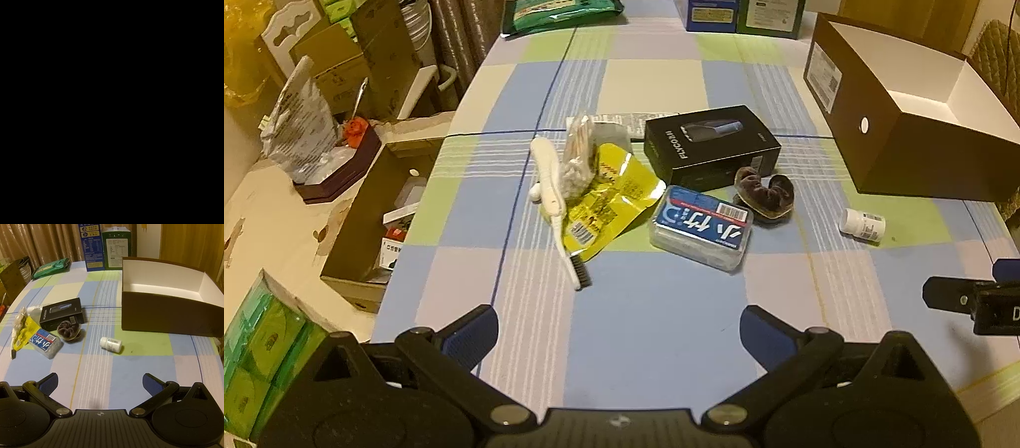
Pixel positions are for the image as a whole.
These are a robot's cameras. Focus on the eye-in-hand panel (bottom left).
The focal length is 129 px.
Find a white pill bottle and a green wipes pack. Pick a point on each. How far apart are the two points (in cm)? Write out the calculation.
White pill bottle: at (110, 344), depth: about 29.4 cm
Green wipes pack: at (50, 268), depth: about 56.4 cm
Offset across the image: about 48.9 cm
Depth offset = 56.4 - 29.4 = 27.0 cm
Distance = sqrt(offset across the image^2 + depth offset^2) = sqrt(48.9^2 + 27.0^2) = 55.9 cm
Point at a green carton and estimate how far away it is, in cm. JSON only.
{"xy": [116, 250], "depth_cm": 44.1}
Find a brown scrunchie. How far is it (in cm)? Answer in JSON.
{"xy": [69, 329], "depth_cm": 31.2}
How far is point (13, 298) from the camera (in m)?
1.025
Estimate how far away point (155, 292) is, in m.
0.419
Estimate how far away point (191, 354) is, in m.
0.274
